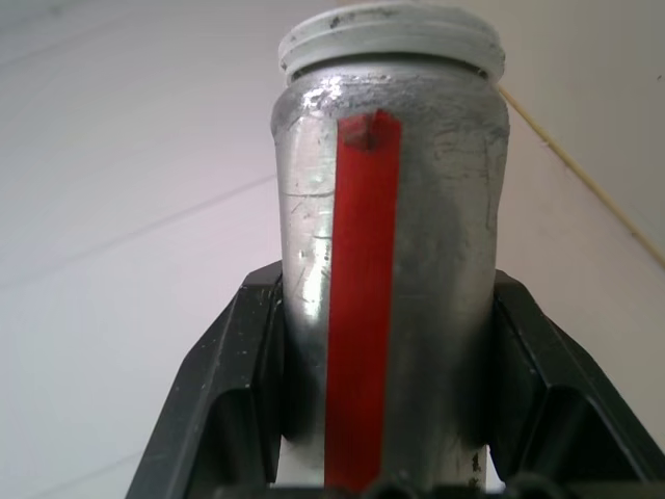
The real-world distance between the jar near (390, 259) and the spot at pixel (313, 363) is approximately 22 millimetres.
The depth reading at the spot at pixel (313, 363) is 67 millimetres.
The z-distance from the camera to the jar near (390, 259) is 61 millimetres.
